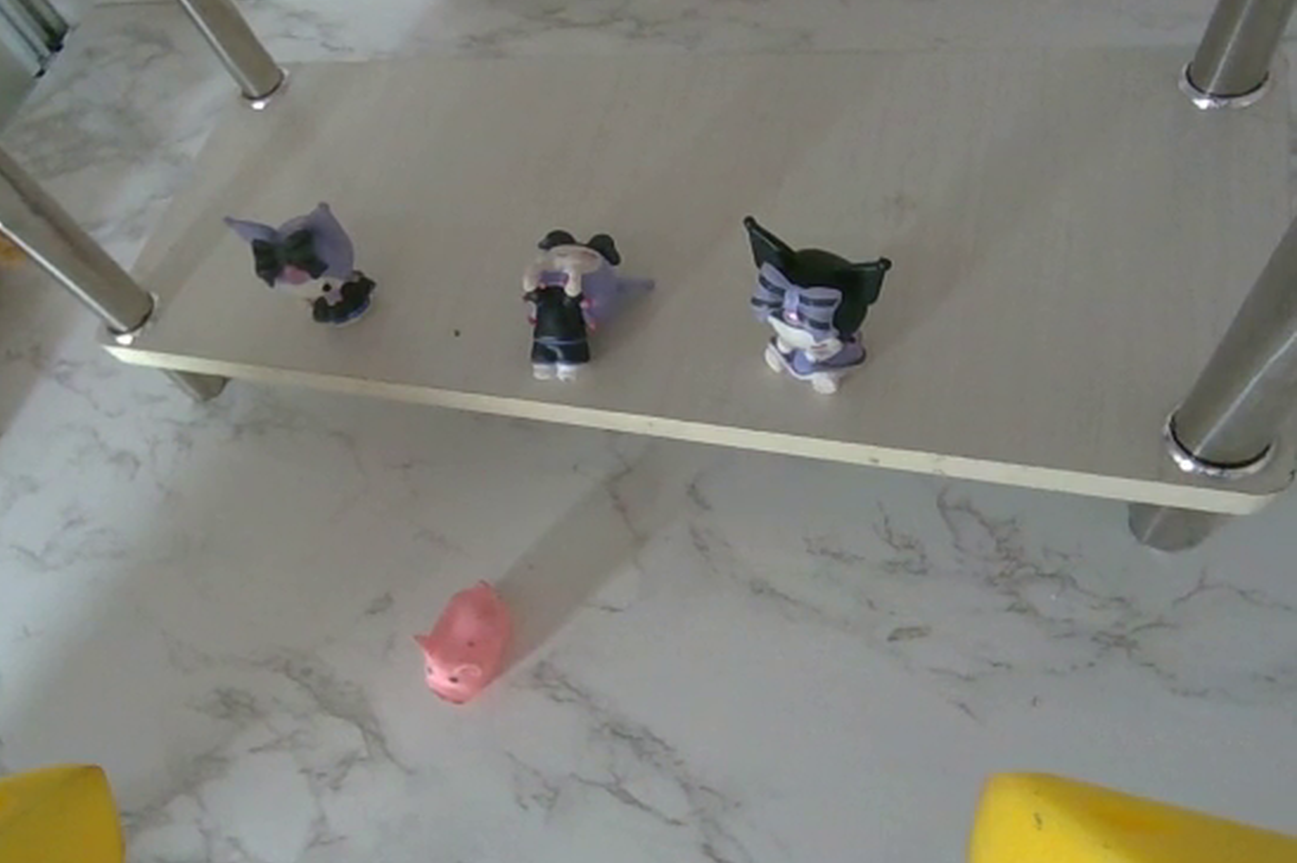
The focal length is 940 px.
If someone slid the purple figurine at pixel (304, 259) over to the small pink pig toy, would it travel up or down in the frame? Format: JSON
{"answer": "down"}

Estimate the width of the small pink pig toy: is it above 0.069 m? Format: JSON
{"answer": false}

